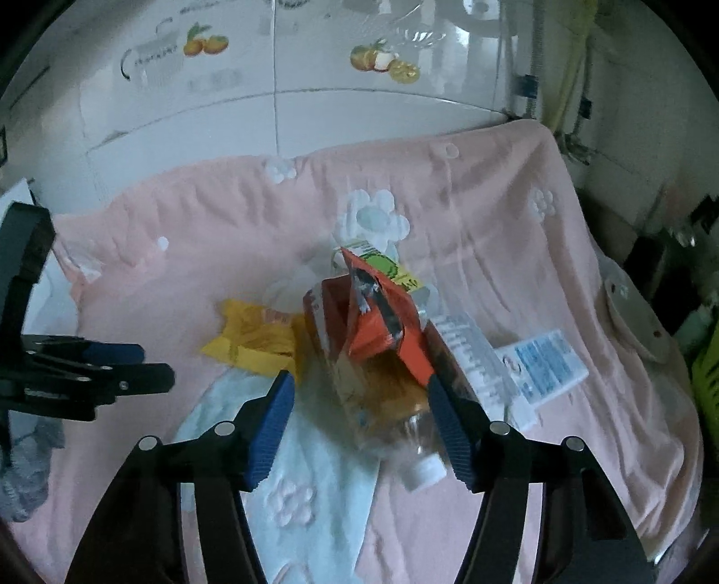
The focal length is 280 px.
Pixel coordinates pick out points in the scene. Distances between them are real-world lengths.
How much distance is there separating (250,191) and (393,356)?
0.925 ft

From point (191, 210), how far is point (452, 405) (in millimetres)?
386

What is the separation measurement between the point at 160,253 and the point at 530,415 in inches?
19.30

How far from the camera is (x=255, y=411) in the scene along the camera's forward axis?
0.277 ft

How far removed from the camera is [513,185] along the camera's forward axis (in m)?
0.33

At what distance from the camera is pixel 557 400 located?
219 millimetres

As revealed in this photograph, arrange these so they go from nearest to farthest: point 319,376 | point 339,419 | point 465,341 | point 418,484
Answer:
point 418,484 < point 465,341 < point 339,419 < point 319,376

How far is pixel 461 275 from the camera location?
34.4 cm

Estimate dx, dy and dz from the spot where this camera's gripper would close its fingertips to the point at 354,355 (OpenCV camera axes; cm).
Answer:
(-0.3, -1.0, 1.6)

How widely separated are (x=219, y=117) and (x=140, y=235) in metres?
0.21

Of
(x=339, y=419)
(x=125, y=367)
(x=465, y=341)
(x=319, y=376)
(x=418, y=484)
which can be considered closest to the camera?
(x=125, y=367)

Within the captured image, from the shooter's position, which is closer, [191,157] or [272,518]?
[272,518]

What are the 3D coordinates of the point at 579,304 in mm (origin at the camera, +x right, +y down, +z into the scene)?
(295, -1, 282)

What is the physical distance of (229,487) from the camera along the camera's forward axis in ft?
0.17

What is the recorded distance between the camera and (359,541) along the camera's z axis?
0.468ft

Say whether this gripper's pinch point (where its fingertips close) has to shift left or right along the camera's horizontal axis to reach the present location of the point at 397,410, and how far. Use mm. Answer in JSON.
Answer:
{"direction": "right", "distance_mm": 23}

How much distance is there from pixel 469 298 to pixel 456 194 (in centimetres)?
15.2

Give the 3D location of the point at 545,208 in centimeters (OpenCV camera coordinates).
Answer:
(26.3, -13.6, 30.7)

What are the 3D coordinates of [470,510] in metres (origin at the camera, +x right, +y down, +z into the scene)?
(0.086, 0.157, 0.155)

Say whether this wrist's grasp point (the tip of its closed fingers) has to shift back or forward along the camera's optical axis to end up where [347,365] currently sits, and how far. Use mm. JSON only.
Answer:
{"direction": "forward", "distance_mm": 57}

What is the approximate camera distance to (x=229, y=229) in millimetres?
347

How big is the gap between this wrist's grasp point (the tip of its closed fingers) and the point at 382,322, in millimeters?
33

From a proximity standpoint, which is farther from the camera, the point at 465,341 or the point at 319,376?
the point at 319,376

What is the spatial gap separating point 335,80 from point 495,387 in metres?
0.39

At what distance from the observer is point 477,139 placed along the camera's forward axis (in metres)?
0.33

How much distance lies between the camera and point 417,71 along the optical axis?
0.27 m

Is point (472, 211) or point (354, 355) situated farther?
point (472, 211)
